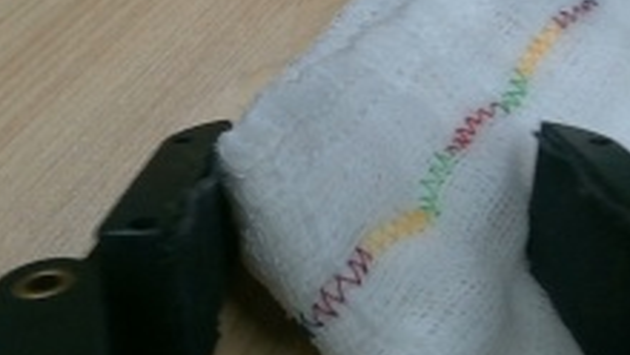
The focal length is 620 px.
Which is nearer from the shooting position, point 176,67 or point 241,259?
point 241,259

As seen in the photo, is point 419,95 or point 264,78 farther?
point 264,78

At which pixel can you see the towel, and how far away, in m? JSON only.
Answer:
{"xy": [536, 90], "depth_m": 0.106}

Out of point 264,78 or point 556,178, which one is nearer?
point 556,178

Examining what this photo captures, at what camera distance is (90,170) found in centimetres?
11.4

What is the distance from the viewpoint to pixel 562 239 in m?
0.084

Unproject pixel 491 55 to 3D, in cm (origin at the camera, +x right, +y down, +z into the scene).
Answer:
(3.1, -2.1, 10.9)

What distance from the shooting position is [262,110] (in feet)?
0.299

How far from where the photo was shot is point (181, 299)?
0.071 meters

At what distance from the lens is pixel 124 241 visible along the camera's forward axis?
0.069 metres

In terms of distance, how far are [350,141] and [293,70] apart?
0.073 feet

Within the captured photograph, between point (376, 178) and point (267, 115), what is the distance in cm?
1.8

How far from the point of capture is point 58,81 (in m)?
0.122

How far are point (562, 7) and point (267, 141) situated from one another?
0.065 m

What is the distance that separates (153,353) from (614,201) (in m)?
0.058

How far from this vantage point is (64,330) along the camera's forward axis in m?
0.062

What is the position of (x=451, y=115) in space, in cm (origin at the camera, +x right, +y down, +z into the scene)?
(2.2, -1.0, 10.1)

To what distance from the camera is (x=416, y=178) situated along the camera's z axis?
0.093m
